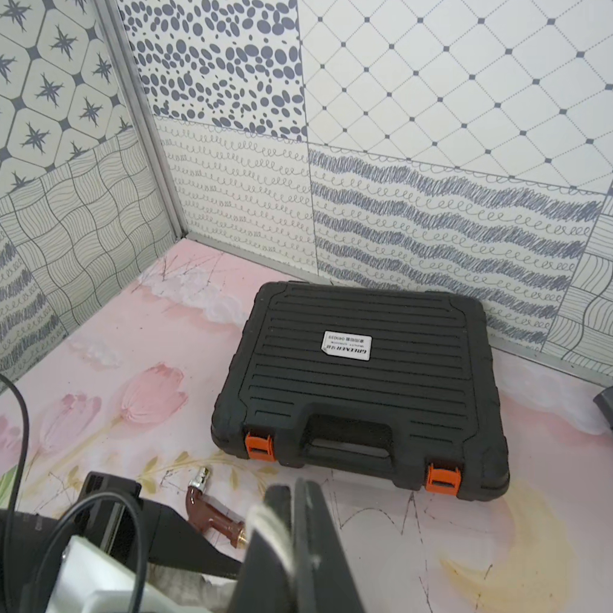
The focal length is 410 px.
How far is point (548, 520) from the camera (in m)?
0.478
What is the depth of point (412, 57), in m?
0.513
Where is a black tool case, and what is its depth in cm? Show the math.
Pixel: (397, 415)
Edge pixels: (235, 355), (499, 404)
Size in the image = sqrt((499 - 235)^2 + (404 - 355)^2) = 269 px
Real size ≈ 35.8 cm
Distance = focal length * real size / size in the image = 410 * 35.8 / 269 = 54.6 cm
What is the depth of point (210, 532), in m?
0.510
